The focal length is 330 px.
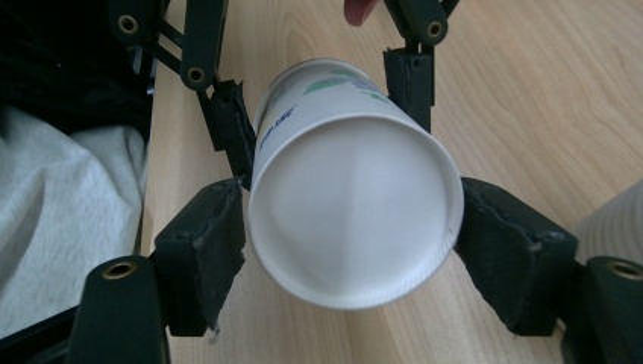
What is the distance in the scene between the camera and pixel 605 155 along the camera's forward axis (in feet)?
0.66

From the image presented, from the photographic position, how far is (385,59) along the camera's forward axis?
127 mm

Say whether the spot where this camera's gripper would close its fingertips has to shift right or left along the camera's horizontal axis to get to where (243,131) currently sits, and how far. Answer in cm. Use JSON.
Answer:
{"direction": "left", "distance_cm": 3.6}

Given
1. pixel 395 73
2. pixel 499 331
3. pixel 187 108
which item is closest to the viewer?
pixel 395 73

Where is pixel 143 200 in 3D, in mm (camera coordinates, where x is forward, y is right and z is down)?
(232, -125, 14)

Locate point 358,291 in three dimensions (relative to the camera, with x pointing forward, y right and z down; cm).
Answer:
(8.2, 0.9, 2.8)

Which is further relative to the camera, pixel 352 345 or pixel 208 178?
pixel 208 178

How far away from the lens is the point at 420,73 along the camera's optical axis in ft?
0.37

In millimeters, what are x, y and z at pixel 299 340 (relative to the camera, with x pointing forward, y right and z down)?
(172, -11, 83)

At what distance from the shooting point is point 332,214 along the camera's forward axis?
0.08 meters

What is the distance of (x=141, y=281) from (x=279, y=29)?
0.29m

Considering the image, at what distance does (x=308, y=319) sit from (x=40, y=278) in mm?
140

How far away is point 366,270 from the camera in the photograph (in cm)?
8.1

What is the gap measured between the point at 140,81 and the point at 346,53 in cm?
18.5

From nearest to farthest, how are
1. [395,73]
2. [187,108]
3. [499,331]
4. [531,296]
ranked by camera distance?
[531,296]
[395,73]
[499,331]
[187,108]

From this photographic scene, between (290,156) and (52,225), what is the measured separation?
7.48 inches

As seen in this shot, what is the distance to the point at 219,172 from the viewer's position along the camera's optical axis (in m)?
0.23

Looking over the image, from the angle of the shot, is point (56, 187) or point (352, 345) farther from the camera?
point (56, 187)

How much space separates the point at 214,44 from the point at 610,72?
0.27 meters

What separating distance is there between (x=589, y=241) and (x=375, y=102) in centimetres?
13.3

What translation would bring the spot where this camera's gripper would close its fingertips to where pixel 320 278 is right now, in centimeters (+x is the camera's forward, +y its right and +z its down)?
(-3.1, -0.9, 1.7)

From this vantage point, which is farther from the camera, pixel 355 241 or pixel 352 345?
pixel 352 345

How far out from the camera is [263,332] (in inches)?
6.96

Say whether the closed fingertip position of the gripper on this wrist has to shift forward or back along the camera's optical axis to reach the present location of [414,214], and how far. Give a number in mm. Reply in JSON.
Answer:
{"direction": "back", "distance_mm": 36}

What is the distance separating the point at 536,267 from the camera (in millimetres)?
65

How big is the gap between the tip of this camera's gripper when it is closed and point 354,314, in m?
0.09

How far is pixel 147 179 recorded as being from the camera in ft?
0.78
